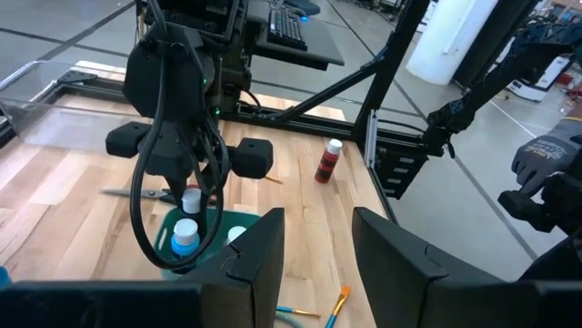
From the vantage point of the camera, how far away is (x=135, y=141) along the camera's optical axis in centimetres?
33.2

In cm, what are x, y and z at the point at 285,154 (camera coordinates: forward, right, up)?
(69.9, -2.0, 2.9)

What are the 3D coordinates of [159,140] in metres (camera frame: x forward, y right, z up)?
(0.285, -0.130, 0.025)

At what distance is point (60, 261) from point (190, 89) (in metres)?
0.330

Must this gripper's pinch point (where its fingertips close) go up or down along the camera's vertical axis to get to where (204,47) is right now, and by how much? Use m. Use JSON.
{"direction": "up", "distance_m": 0.125}

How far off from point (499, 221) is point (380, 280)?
8.604 ft

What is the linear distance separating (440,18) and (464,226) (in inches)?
114.28

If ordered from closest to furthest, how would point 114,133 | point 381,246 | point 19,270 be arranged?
point 381,246
point 114,133
point 19,270

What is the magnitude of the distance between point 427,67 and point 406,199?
272.2 cm

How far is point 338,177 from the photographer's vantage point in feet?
2.244

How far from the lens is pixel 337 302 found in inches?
17.33

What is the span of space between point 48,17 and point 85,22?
0.309 metres

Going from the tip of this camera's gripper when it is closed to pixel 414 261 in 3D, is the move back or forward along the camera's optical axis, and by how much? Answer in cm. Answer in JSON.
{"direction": "back", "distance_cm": 4.4}

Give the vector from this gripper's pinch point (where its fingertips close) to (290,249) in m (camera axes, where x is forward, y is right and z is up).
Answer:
(0.387, -0.015, -0.119)

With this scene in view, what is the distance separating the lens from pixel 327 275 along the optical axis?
0.475 meters

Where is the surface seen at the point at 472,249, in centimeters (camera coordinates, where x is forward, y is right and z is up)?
(188.5, 115.5, -53.0)

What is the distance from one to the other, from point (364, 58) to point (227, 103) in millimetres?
3681

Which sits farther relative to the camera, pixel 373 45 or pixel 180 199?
pixel 373 45

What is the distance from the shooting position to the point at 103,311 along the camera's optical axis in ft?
0.115

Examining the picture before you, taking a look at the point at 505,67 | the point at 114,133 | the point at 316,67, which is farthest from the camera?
the point at 316,67

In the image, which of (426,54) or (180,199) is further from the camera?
(426,54)

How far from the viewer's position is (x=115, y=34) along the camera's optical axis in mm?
3127

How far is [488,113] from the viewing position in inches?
158.89

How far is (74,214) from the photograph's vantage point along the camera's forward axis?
44.4 centimetres

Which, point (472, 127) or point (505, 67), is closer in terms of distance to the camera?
point (505, 67)

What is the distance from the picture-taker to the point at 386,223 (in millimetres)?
90

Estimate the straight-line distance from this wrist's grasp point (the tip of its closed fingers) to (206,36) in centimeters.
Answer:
22.6
